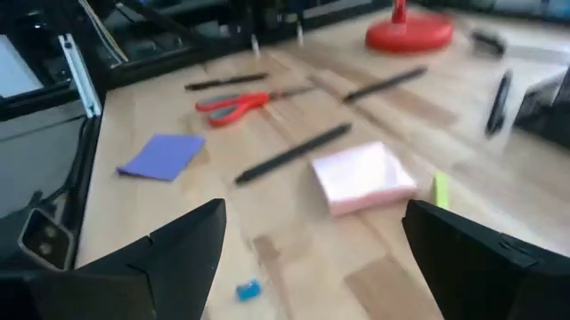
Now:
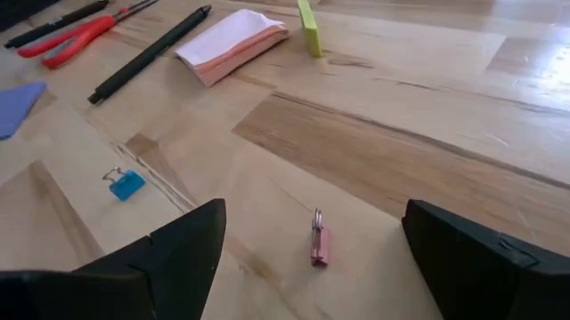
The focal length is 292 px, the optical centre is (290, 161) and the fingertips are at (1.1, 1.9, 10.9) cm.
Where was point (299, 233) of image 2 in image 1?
out of view
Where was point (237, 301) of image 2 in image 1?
out of view
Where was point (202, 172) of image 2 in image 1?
[310, 309]
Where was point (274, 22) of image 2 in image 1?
[407, 179]
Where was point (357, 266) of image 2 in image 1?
out of view
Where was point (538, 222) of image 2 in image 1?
out of view
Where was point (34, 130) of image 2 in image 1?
[188, 185]
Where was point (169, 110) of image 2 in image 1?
[295, 224]
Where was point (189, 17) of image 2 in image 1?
[330, 131]
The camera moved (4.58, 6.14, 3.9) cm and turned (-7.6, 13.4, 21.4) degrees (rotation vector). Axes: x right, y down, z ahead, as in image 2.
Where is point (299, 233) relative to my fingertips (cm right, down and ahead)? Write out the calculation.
Match in image 1: out of view, so can't triangulate
Estimated depth ≈ 12.4 cm
Right of the camera = (x - centre x) · depth / focal length = (299 - 290) · 12.4 / 292 = 0.4 cm
Down from the camera = (y - centre y) · depth / focal length = (233 - 161) · 12.4 / 292 = 3.1 cm
From the fingertips = (right, down, depth) - fingertips = (0.4, 3.1, 12.4) - (1.1, 1.9, 10.9) = (-0.7, 1.2, 1.5) cm
Between the fingers? maybe
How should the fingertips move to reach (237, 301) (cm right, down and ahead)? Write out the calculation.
Match in image 1: out of view, so can't triangulate
Estimated depth ≈ 11.2 cm
Right of the camera = (x - centre x) · depth / focal length = (237 - 290) · 11.2 / 292 = -2.0 cm
Down from the camera = (y - centre y) · depth / focal length = (301 - 161) · 11.2 / 292 = 5.4 cm
From the fingertips = (right, down, depth) - fingertips = (-2.0, 5.4, 11.2) - (1.1, 1.9, 10.9) = (-3.1, 3.5, 0.3) cm
Between the fingers? no
